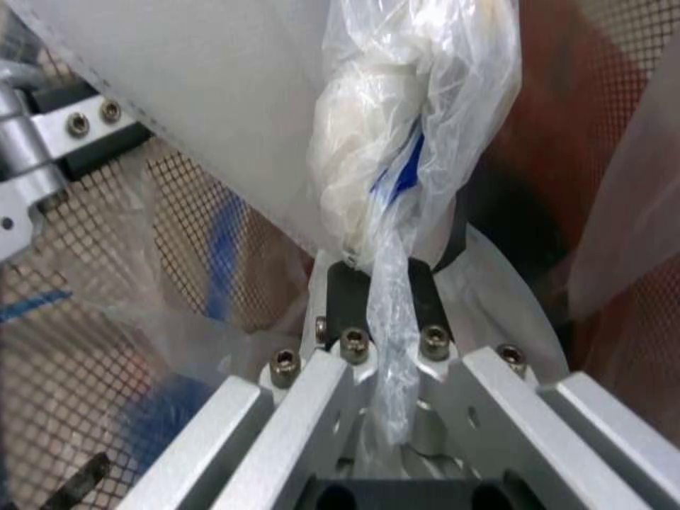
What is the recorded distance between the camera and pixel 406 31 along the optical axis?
100 mm

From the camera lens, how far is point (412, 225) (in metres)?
0.115

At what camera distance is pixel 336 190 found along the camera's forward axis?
0.110 metres

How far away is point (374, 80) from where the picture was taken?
0.105m

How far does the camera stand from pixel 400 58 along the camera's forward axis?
0.101 meters

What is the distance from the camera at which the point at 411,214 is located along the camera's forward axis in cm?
11.5

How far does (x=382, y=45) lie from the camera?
0.103 metres

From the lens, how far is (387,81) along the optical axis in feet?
0.341

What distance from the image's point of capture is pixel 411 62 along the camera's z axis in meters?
0.101
